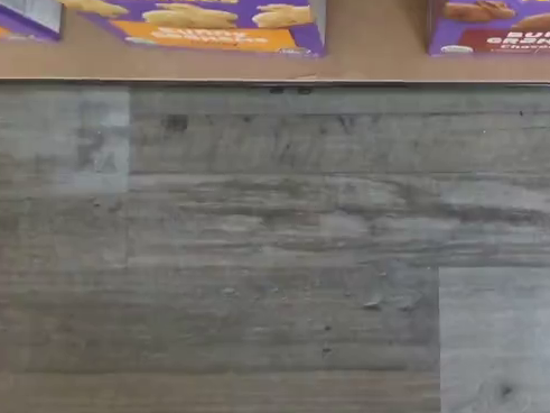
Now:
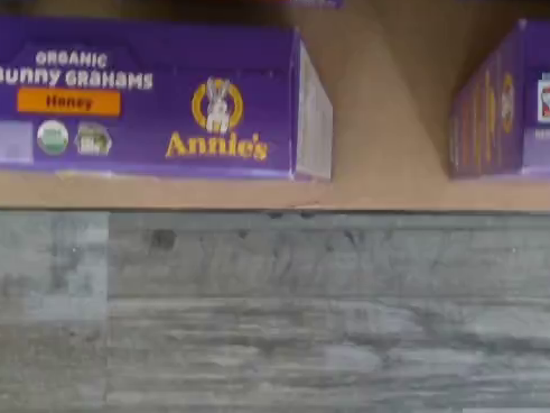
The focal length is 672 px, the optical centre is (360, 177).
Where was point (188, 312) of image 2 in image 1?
[200, 186]
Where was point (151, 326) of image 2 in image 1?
[167, 198]
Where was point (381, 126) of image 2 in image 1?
[367, 8]
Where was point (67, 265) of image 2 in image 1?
[93, 146]
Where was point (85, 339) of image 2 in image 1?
[108, 210]
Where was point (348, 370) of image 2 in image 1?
[340, 237]
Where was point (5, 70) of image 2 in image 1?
out of view
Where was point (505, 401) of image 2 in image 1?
[476, 262]
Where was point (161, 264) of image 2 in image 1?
[176, 144]
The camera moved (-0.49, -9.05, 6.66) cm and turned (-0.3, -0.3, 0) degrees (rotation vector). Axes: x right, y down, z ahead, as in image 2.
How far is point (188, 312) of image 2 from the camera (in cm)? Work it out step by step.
Match in image 1: (200, 186)
Lens distortion: small
Corrected for the turn = (200, 186) rotated by (0.3, 0.3, 0) degrees = (204, 182)
Parallax in y = 182 - 312 = -130 px
Pixels from centre = 182 - 177 = 5 px
Depth = (focal length * move down - pixels from centre * move ahead) / parallax = (672 * (-9.05) - 5 * 6.66) / (-130) = (-6081.6 - 33.3) / (-130) = -6114.9 / (-130) = 47.0 cm
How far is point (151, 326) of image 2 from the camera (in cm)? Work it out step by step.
Match in image 1: (167, 198)
Lens distortion: small
Corrected for the turn = (167, 198) rotated by (0.3, 0.3, 0) degrees = (171, 194)
Parallax in y = 194 - 326 = -132 px
Pixels from centre = 194 - 177 = 17 px
Depth = (focal length * move down - pixels from centre * move ahead) / parallax = (672 * (-9.05) - 17 * 6.66) / (-132) = (-6081.6 - 113.22) / (-132) = -6194.82 / (-132) = 46.9 cm
